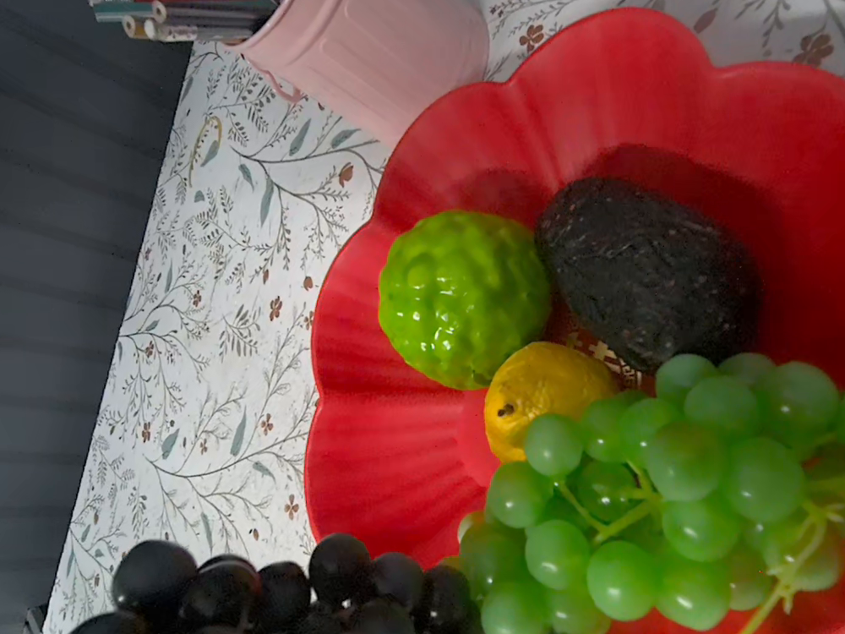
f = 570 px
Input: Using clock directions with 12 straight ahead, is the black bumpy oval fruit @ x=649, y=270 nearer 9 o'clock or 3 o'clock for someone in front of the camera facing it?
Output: 9 o'clock
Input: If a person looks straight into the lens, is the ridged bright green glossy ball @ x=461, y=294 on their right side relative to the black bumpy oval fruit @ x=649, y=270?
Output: yes
